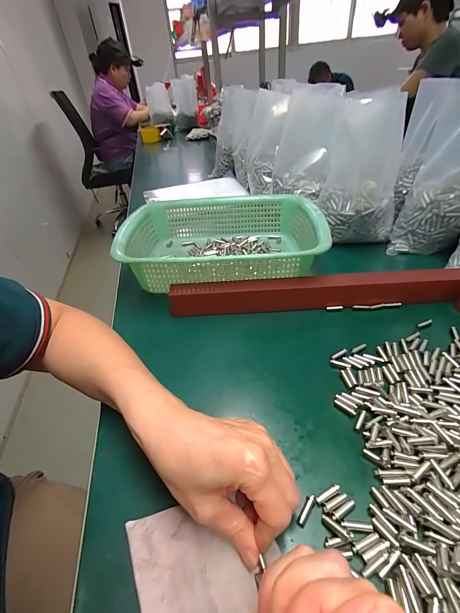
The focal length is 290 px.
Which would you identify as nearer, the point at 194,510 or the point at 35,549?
the point at 194,510

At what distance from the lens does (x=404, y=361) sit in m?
0.311

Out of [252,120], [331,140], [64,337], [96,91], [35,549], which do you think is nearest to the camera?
[64,337]

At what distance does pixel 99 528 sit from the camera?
0.215m

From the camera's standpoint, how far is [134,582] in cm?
18.9

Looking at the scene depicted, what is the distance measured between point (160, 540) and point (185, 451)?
2.96 inches

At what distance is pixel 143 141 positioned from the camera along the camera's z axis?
54.41 inches

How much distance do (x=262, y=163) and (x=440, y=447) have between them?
0.642 metres

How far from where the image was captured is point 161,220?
1.690 ft

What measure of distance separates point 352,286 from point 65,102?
89.50 inches

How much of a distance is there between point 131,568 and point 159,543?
0.021 m

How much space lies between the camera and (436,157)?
44.2 centimetres

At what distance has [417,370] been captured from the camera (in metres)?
0.301

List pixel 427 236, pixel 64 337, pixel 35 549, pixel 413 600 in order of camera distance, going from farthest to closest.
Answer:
pixel 427 236 > pixel 35 549 > pixel 64 337 > pixel 413 600

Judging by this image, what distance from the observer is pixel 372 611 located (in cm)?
9.5

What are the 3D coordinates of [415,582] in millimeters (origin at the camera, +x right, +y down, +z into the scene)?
(113, 169, 177)

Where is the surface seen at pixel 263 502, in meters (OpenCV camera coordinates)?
(0.020, 0.118, 0.175)

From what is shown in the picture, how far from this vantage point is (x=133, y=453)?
25.2 cm

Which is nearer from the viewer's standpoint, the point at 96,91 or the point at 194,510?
the point at 194,510

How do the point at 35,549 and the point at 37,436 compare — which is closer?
the point at 35,549

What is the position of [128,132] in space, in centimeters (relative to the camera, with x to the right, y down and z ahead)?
(-68.5, -117.8, 196.7)

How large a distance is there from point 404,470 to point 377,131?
1.479ft

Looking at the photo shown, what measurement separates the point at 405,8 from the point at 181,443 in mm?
1798
